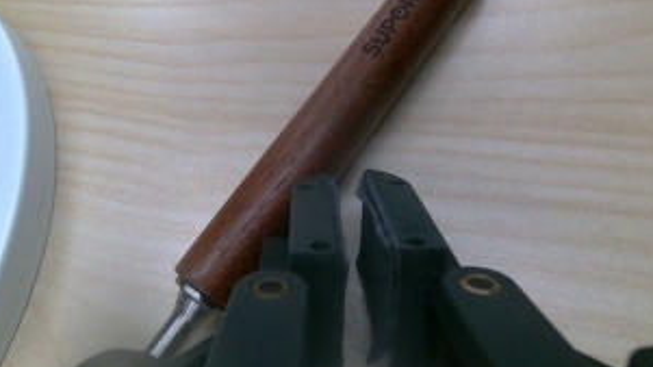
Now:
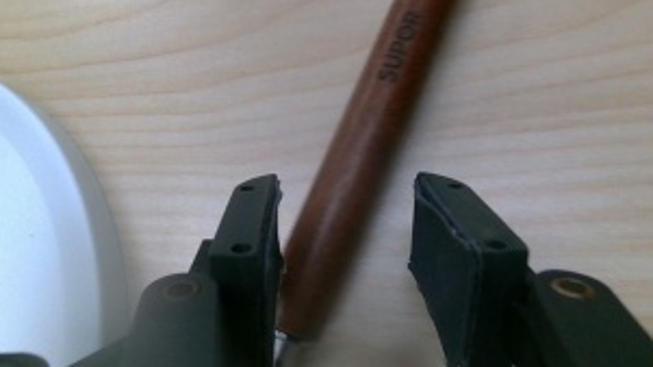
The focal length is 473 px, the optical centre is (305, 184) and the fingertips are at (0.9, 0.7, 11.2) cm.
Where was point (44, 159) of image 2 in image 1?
out of view
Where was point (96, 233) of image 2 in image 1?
[31, 157]
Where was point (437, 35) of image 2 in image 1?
[433, 24]
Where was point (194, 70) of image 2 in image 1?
[180, 25]
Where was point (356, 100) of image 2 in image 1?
[336, 70]
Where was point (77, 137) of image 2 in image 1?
[44, 69]
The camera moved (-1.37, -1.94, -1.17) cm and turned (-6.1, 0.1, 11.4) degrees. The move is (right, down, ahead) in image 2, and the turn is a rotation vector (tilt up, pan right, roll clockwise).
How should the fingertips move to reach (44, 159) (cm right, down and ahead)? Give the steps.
In image 1: out of view, so can't triangulate
Estimated depth ~ 14.0 cm
Right of the camera = (x - centre x) * depth / focal length = (44 - 305) * 14.0 / 473 = -7.7 cm
Down from the camera = (y - centre y) * depth / focal length = (159 - 184) * 14.0 / 473 = -0.7 cm
Offset = (right, down, depth) - fingertips = (-7.7, -0.7, 14.0) - (0.9, 0.7, 11.2) = (-8.6, -1.4, 2.8) cm
Would the fingertips close on that exact spot? no
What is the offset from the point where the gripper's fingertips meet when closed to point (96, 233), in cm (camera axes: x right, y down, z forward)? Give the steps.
In image 1: (31, 157)
Lens distortion: small
With the camera's turn undone = (31, 157) rotated by (6.1, -0.1, -11.4) degrees = (23, 162)
Shift in x = 23 - 96 = -73 px
Pixels from centre = 23 - 305 = -282 px
Depth = (focal length * move right - pixels from centre * move ahead) / shift = (473 * (-1.37) - (-282) * (-1.17)) / (-73) = (-648.01 - 329.94) / (-73) = -977.95 / (-73) = 13.4 cm
Right of the camera = (x - centre x) * depth / focal length = (96 - 305) * 13.4 / 473 = -5.9 cm
Down from the camera = (y - centre y) * depth / focal length = (233 - 184) * 13.4 / 473 = 1.4 cm
Offset = (right, down, depth) - fingertips = (-5.9, 1.4, 13.4) - (0.9, 0.7, 11.2) = (-6.8, 0.7, 2.2) cm
Would the fingertips close on that exact spot? no
